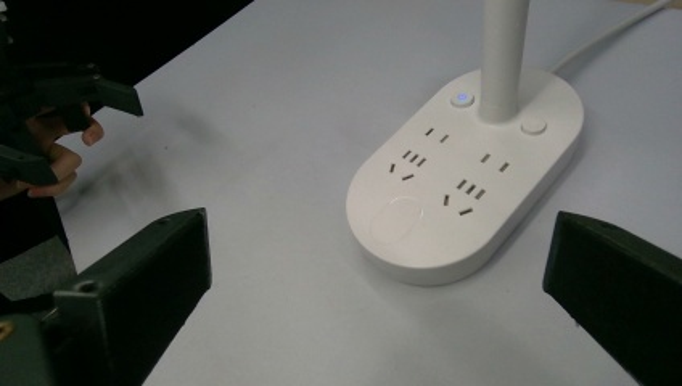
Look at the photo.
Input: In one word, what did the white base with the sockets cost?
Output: Unknown
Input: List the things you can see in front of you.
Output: I can see a white base with power sockets and an upright post, a white cord, a pale tabletop, dark gripper jaws, and part of a person's hand by another dark device.
Input: Given the small button at pixel (460, 98) and the surface at (357, 36), return the one farther from the camera. Tell me briefly.
Output: The surface at (357, 36) is deeper.
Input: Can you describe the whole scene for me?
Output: A white, rounded base with power sockets, two round buttons and an upright post stands on a pale tabletop, with a white cord running off behind it. Dark gripper jaws reach in from the lower left and right. At the left edge, some fingers are visible next to another dark device.
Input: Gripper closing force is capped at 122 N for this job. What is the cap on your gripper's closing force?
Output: My gripper's closing force is capped at 122 N.
Input: From where this photo was taken, how far away is the surface at (673, 185)? Roughly is fine. Tell me briefly.
Output: About 8 inches.
